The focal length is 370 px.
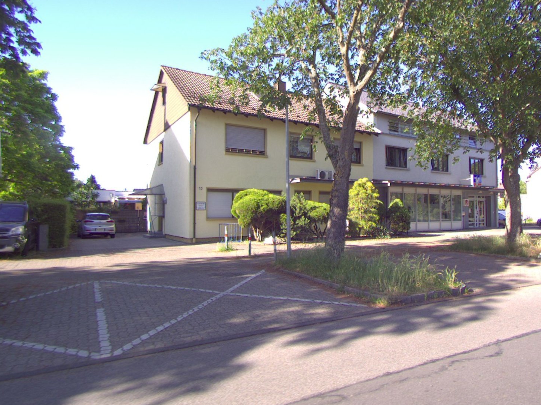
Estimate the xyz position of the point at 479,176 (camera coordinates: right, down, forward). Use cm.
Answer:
(1665, -201, 2797)

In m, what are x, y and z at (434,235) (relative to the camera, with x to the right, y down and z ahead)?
(8.45, 1.62, 18.25)

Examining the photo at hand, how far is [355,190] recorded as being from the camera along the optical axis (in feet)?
59.8

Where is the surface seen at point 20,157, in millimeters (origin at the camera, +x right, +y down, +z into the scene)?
(-16414, -2848, 25386)

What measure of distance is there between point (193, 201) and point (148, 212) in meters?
8.31

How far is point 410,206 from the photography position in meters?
23.4

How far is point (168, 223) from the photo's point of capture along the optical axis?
1941 cm

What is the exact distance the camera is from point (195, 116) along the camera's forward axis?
55.5 feet

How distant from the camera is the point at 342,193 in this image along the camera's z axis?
9.04 meters

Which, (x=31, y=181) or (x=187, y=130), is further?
(x=31, y=181)

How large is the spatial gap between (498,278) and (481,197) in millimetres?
23919

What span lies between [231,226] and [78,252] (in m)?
6.88

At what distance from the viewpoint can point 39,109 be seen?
26.3 metres

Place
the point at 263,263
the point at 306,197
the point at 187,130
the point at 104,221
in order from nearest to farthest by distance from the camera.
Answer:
the point at 263,263 < the point at 187,130 < the point at 306,197 < the point at 104,221

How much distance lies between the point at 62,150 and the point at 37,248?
1764 cm

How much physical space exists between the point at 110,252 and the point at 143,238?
5.19 metres

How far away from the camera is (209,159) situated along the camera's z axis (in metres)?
17.2

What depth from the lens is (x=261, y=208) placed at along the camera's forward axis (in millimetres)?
15632

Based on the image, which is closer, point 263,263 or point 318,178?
point 263,263

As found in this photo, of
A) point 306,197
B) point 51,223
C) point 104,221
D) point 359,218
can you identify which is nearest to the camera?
point 51,223

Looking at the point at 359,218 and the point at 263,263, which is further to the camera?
the point at 359,218

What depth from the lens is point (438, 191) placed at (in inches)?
976

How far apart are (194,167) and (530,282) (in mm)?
13374
